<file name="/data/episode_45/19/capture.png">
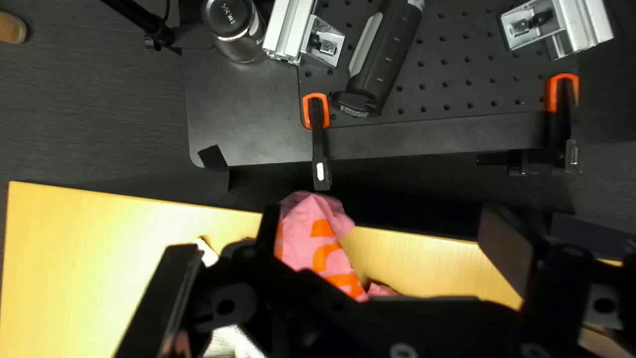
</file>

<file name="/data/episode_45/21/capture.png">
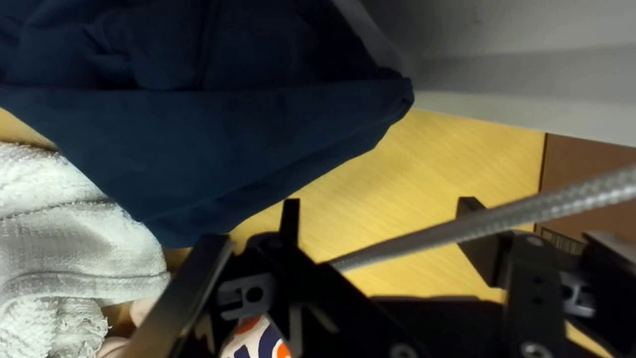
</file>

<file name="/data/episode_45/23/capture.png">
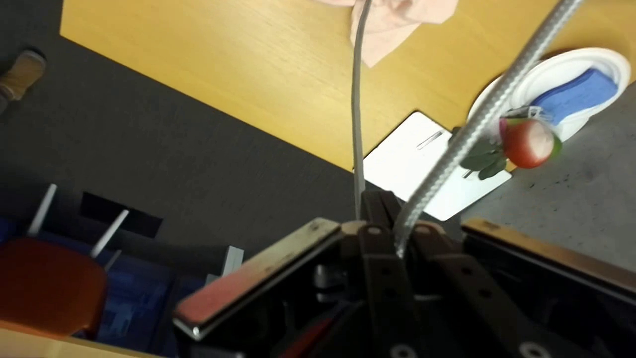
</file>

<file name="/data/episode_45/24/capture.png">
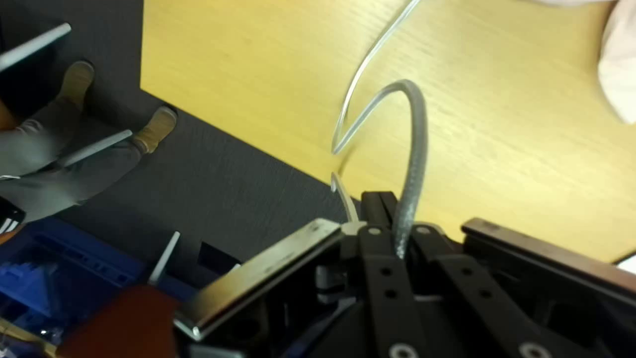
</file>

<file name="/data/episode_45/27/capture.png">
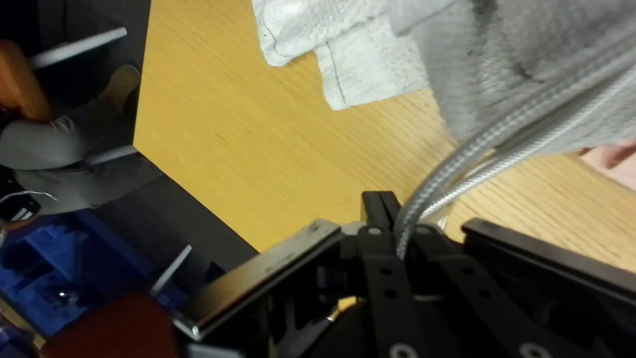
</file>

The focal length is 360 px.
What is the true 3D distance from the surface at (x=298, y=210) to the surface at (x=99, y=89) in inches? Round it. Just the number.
65

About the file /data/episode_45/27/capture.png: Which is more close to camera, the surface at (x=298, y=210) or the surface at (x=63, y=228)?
surface at (x=298, y=210)

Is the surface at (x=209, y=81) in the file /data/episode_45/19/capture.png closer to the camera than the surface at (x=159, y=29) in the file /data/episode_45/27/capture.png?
No

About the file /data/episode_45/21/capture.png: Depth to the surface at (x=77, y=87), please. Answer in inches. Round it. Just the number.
7

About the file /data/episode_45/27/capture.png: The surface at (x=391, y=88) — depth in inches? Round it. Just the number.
9

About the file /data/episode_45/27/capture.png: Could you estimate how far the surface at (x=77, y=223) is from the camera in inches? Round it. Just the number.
88

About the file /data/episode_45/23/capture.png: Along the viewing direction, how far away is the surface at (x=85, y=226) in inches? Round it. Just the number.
83

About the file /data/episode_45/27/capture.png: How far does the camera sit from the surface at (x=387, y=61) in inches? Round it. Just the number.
9

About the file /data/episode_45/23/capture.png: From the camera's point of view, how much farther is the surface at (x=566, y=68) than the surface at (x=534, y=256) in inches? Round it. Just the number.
20

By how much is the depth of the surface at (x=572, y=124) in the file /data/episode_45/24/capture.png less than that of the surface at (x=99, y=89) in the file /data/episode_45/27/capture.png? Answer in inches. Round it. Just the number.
50

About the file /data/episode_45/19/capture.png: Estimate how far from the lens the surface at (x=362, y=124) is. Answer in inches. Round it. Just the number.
17

